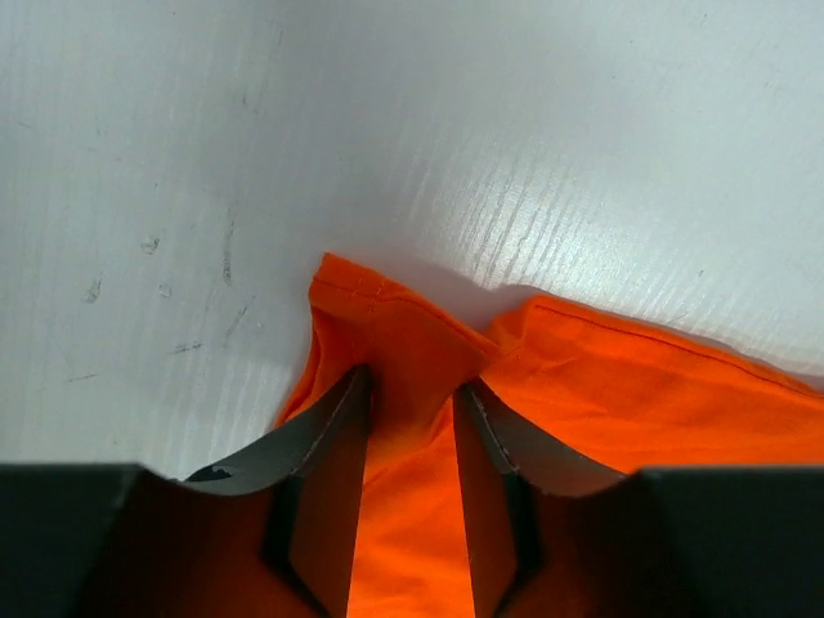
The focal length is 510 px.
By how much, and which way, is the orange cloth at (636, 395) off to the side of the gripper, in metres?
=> right: 0.07 metres
